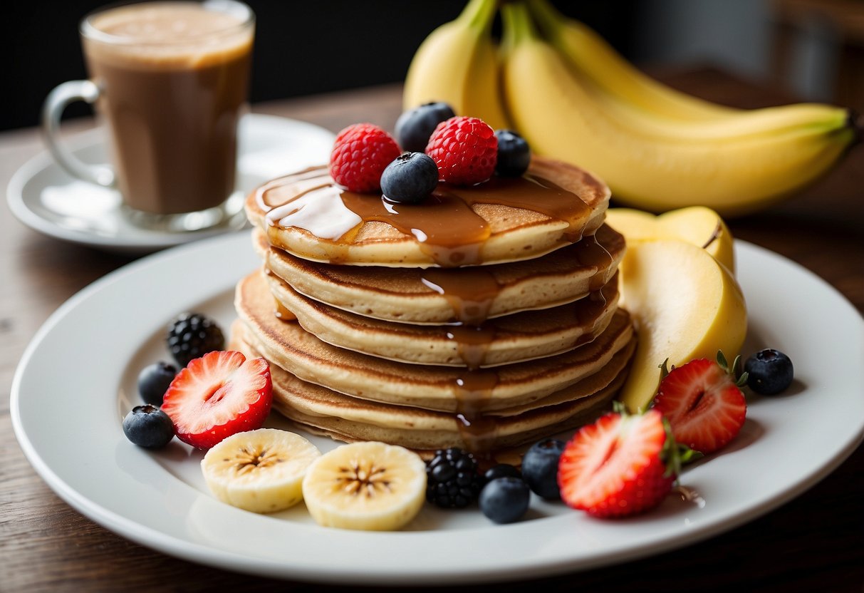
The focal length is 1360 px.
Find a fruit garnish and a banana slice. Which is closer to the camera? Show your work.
Fruit garnish: pixel (676, 311), depth ≈ 42.7 cm
Banana slice: pixel (365, 487), depth ≈ 36.2 cm
Compare the depths: 36.2 < 42.7
Answer: banana slice
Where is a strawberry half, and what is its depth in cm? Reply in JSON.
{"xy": [619, 465], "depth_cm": 35.0}
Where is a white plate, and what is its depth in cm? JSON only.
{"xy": [102, 204], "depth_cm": 59.9}
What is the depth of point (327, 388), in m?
0.409
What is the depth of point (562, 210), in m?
0.399
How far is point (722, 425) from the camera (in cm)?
38.3
